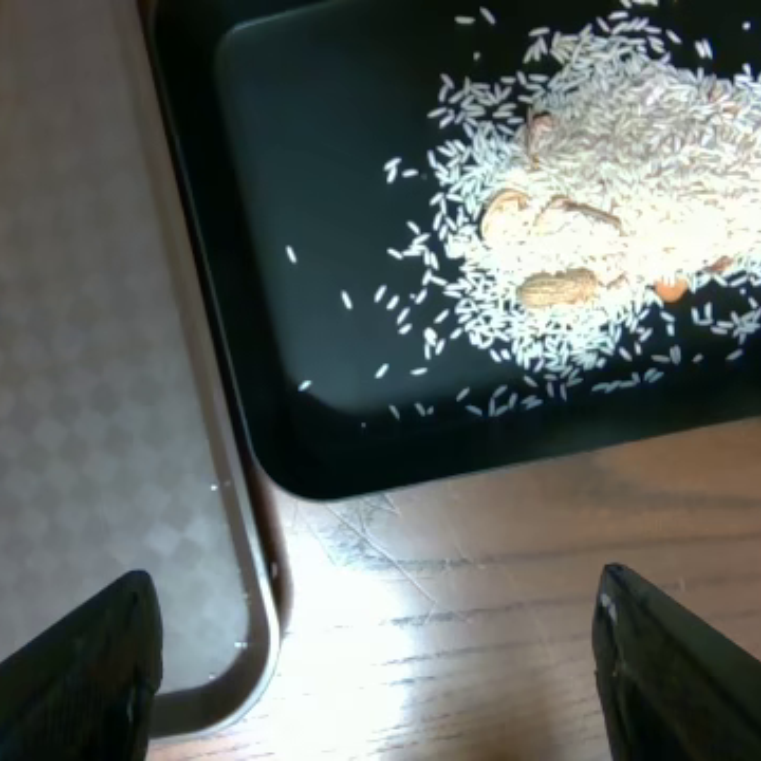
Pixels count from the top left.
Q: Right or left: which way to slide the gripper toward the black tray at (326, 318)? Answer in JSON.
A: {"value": "left"}
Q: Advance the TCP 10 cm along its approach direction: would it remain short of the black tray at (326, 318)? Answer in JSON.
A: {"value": true}
